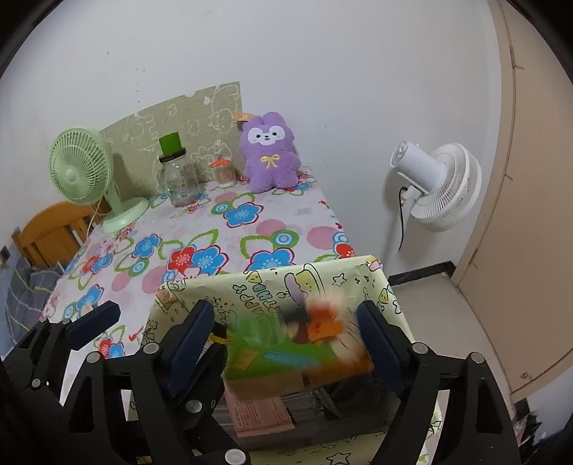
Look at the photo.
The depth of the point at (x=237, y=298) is 18.6 cm.
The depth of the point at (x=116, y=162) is 52.8 cm.
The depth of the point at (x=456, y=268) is 100.5 cm.
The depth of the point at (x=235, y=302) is 18.9 cm.
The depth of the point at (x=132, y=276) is 33.5 cm.
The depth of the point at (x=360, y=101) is 51.7 cm.
